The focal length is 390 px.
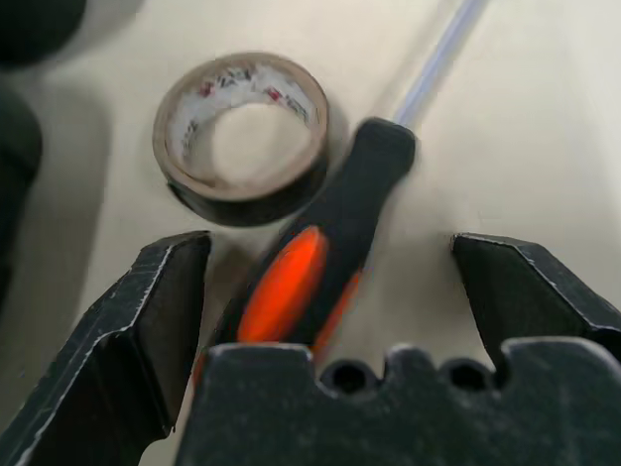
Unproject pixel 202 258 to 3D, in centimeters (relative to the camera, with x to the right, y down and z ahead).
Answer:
(-2.4, 0.6, 8.8)

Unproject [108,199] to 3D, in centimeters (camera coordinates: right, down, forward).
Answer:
(-5.8, -1.0, 11.2)

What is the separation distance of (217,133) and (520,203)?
91 millimetres

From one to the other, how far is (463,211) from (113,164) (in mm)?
104

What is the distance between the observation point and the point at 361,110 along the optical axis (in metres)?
0.121

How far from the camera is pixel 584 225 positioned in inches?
4.25

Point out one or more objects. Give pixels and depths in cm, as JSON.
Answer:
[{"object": "screwdriver", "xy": [311, 266], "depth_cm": 9.2}]

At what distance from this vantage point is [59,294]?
0.330 ft

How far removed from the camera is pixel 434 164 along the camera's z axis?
116 mm

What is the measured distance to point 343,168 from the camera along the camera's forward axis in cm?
10.5

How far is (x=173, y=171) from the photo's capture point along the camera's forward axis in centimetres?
9.9

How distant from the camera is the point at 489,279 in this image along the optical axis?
0.085 meters

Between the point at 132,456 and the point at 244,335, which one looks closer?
the point at 132,456

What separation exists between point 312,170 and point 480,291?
5.0 cm

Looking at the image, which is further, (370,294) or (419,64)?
(419,64)

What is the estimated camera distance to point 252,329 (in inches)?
3.26

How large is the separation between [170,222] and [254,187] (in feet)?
0.097

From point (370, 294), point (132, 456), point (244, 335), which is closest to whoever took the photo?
point (132, 456)
